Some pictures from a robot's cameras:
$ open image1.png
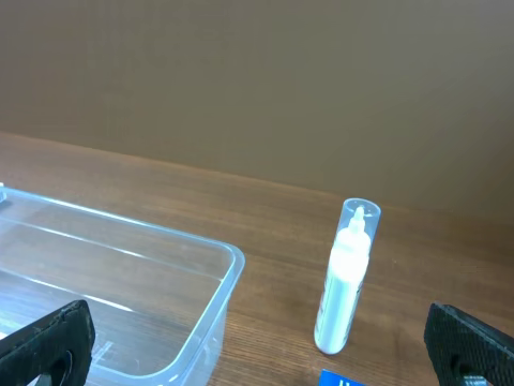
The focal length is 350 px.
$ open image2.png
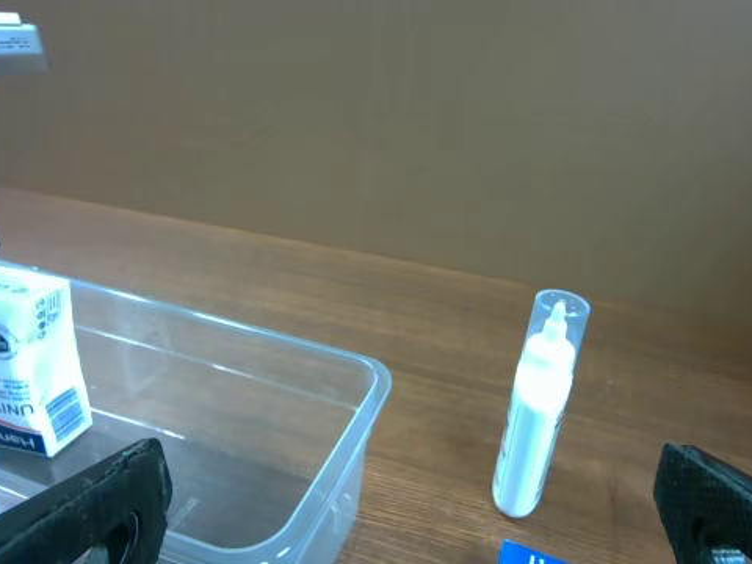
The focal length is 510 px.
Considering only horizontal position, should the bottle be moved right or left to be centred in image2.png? left
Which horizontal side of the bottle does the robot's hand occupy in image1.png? left
